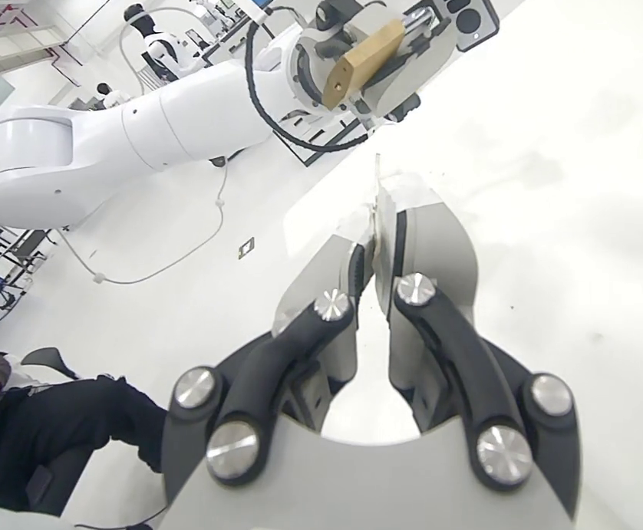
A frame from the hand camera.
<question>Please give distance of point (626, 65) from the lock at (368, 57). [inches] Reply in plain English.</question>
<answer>My estimate is 14.6 inches.</answer>
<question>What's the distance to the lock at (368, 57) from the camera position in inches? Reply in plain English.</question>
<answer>It's about 5.5 inches away.</answer>
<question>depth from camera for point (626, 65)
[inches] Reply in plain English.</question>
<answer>12.7 inches from the camera.</answer>
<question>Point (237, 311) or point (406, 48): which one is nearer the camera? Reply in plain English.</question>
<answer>It's point (406, 48).</answer>
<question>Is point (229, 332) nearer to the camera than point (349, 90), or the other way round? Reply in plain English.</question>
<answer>It looks like point (349, 90) is nearer.</answer>
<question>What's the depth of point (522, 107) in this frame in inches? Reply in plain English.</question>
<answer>Estimated at 15.6 inches.</answer>
